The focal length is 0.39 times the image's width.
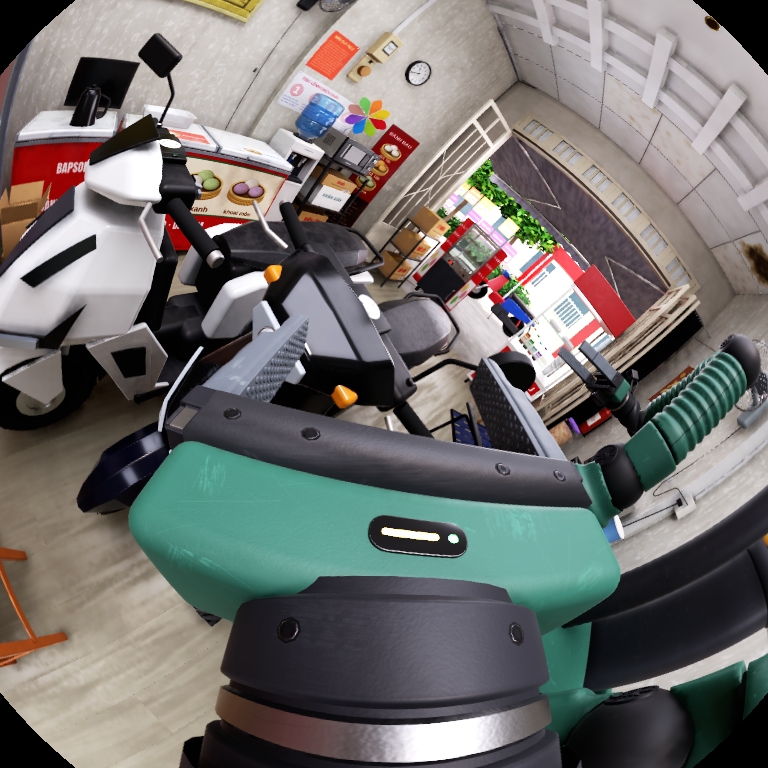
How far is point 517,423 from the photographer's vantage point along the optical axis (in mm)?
123

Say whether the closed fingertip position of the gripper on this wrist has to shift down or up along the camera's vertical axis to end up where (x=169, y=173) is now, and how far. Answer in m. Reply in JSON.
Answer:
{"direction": "up", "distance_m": 0.371}

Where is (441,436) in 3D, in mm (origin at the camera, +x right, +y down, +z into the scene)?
(450, 411, 2270)

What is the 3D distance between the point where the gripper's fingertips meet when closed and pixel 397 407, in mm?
390

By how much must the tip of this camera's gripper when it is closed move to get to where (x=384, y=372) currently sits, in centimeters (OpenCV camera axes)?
(-0.5, 0.0, 30.5)

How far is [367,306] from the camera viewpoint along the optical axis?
1.760ft

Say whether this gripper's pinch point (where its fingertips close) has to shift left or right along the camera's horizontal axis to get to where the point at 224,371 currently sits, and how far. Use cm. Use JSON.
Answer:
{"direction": "left", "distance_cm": 6.6}

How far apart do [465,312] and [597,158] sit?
339.6 centimetres

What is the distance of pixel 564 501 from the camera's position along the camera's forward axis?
0.213 feet

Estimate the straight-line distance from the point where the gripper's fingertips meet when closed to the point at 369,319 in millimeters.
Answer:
324

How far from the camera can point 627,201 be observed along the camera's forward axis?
1960mm

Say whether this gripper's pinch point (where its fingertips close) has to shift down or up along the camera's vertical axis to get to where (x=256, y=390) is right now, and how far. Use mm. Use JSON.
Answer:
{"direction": "down", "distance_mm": 22}

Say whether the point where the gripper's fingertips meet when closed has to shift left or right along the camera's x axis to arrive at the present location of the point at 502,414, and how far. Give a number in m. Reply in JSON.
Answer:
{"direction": "right", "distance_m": 0.053}

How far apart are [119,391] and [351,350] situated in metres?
1.21

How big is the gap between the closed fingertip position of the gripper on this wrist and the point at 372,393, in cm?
30.4

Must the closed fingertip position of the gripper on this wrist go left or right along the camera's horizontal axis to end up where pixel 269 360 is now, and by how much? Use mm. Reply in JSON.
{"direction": "left", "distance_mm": 54}

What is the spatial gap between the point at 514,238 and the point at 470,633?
11.04m

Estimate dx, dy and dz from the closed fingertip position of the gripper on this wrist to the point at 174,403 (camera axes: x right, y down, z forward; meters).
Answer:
(-0.433, 0.059, 0.316)

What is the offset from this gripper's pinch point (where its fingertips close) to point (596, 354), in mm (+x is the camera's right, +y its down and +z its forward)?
(411, -39, 293)

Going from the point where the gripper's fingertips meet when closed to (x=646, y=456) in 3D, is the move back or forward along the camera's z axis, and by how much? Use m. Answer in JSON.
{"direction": "forward", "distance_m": 0.110}
